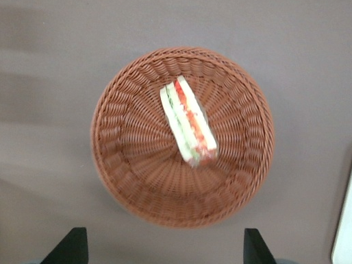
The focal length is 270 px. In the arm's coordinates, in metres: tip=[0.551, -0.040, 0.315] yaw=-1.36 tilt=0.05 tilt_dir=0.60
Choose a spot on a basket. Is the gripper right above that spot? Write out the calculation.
Basket: at (123, 150)
Going straight down, the gripper lands at: (182, 154)
Gap right in the picture ≈ -0.106 m
Gap up in the picture ≈ 0.008 m
Picture right, in the arm's axes = (cos(yaw), sin(yaw)) = (cos(-1.36), sin(-1.36)) = (0.209, -0.978)
Picture up, in the arm's axes = (-sin(yaw), cos(yaw)) = (0.978, 0.209)
Move = gap right · picture right + gap up · picture up = -0.106 · (0.209, -0.978) + 0.008 · (0.978, 0.209) = (-0.014, 0.105) m
Target = tip + move = (0.551, -0.040) + (-0.014, 0.105) = (0.537, 0.065) m
Length of the move = √((-0.014)² + 0.105²) = 0.106 m
Lined up (within 0.02 m)? 0.106 ≥ 0.02, so no
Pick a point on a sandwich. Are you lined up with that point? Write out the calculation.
Sandwich: at (187, 121)
Going straight down, the gripper lands at: (182, 154)
Gap right in the picture ≈ 0.011 m
Gap up in the picture ≈ 0.061 m
Picture right, in the arm's axes = (cos(yaw), sin(yaw)) = (cos(-1.36), sin(-1.36)) = (0.209, -0.978)
Picture up, in the arm's axes = (-sin(yaw), cos(yaw)) = (0.978, 0.209)
Move = gap right · picture right + gap up · picture up = 0.011 · (0.209, -0.978) + 0.061 · (0.978, 0.209) = (0.062, 0.002) m
Target = tip + move = (0.551, -0.040) + (0.062, 0.002) = (0.613, -0.038) m
Length of the move = √(0.062² + 0.002²) = 0.062 m
Lined up (within 0.02 m)? 0.062 ≥ 0.02, so no
